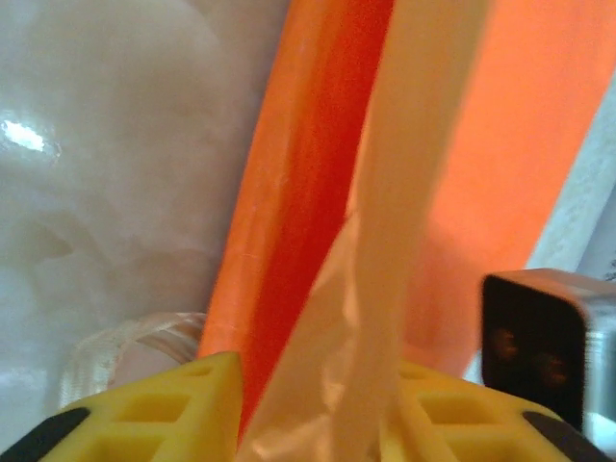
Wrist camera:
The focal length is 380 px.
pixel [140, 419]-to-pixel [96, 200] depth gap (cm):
3.4
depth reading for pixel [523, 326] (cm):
10.8
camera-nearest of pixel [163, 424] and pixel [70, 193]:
pixel [163, 424]
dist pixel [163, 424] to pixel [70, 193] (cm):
7.0
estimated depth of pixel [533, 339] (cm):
10.4
